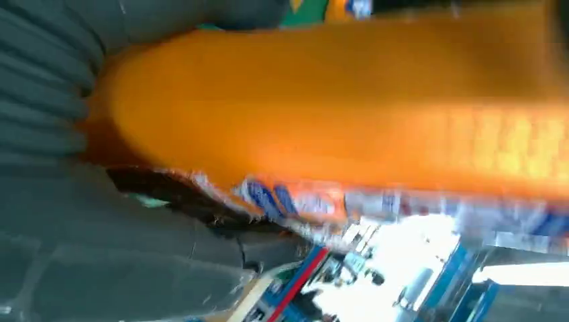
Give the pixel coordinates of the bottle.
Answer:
(349,107)

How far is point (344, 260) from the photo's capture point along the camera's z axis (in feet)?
12.495

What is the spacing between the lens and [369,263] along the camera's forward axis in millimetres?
3933
